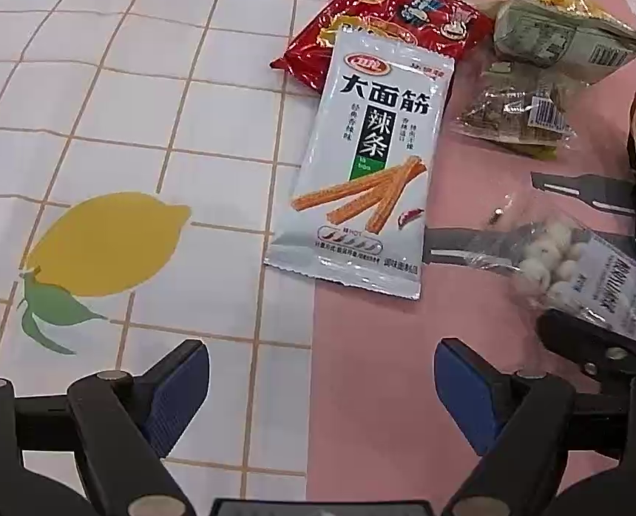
I'd like the distance from the camera to the white snack pack at <367, 162>. Answer: Around 23.8 cm
How far is the spot at pixel <193, 308> to the white snack pack at <367, 162>? Answer: Around 9.7 cm
Range to the spot at pixel <197, 137>? Answer: Around 24.9 cm
Tell me how far into the scene the spot at pixel <346, 38> sits, measured from the camera. Answer: Around 26.6 cm
The spot at pixel <556, 199> or the spot at pixel <193, 308>, farther from camera? Answer: The spot at pixel <556, 199>
